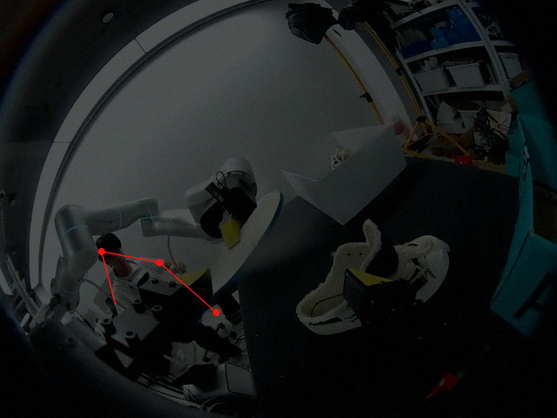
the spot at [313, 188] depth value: 467 mm.
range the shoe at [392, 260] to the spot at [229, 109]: 1494 mm.
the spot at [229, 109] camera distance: 1286 mm.
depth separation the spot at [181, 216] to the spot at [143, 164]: 726 mm.
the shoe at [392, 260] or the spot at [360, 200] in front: The shoe at [392, 260].
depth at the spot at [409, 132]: 1635 mm.
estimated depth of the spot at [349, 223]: 445 mm.
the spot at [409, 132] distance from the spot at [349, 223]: 2030 mm.
